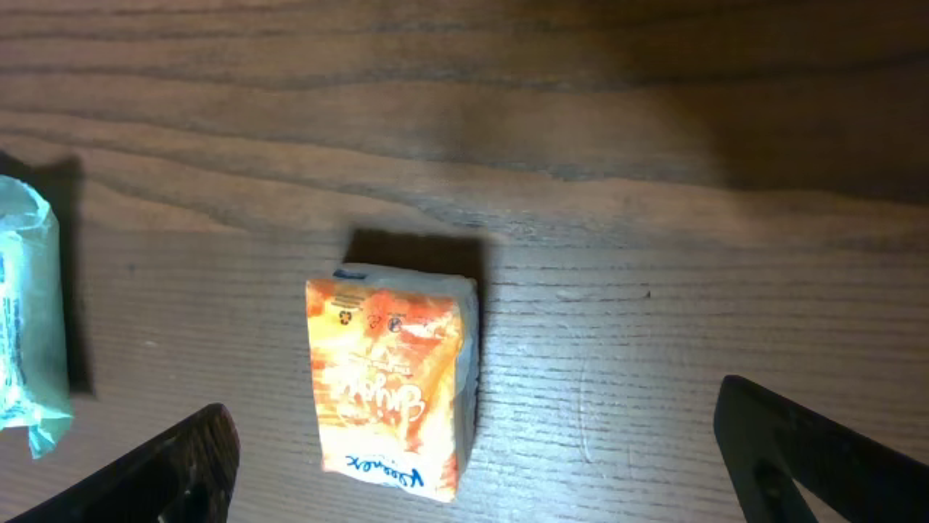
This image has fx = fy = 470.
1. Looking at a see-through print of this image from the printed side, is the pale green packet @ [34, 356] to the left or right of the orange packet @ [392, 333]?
left
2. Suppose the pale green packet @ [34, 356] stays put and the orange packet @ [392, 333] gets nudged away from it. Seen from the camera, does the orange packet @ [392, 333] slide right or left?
right
